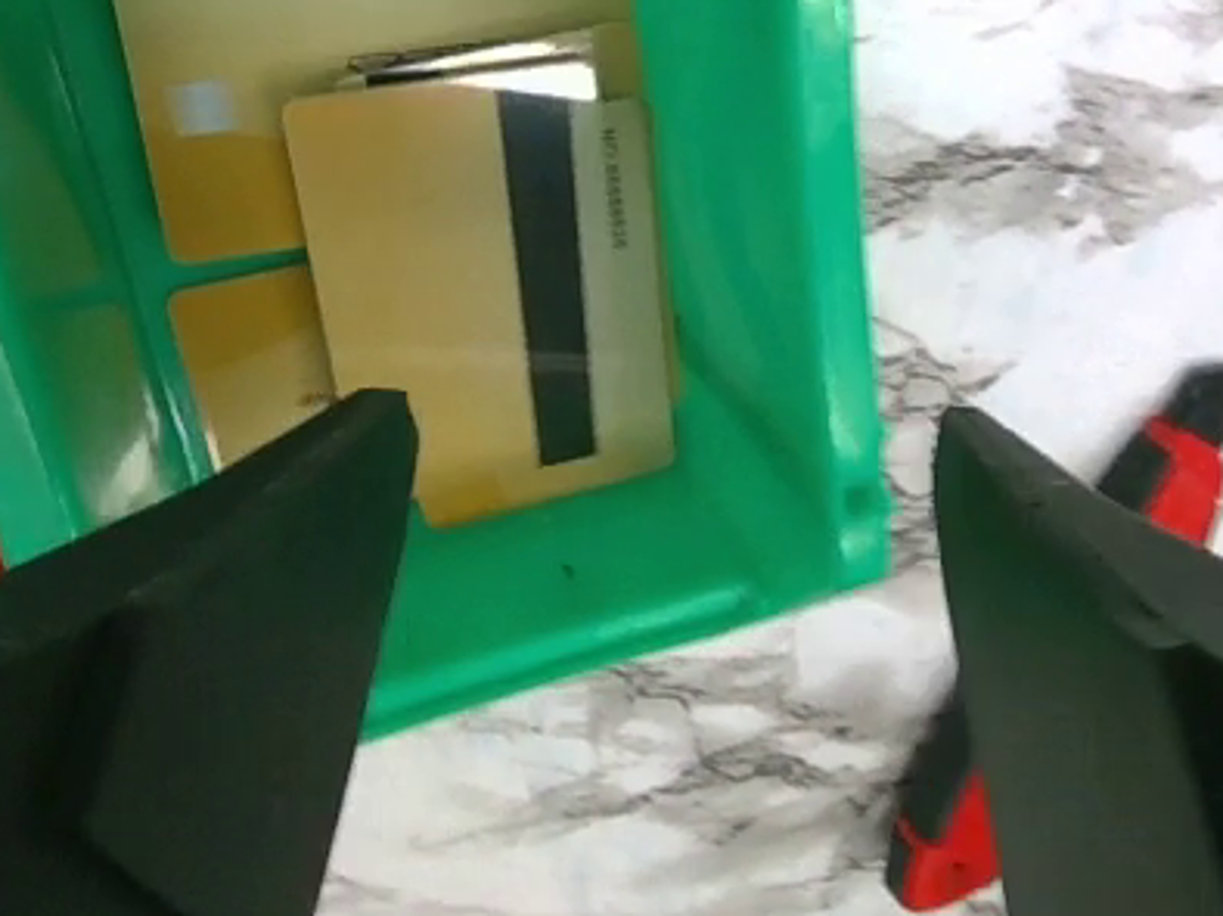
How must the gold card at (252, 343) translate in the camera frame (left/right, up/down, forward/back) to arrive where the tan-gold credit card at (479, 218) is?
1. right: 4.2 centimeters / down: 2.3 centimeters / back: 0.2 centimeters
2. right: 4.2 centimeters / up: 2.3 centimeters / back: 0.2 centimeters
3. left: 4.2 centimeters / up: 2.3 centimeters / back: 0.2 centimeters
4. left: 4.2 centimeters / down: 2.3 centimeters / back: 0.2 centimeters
2
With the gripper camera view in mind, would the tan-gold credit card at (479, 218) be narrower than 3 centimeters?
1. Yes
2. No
2
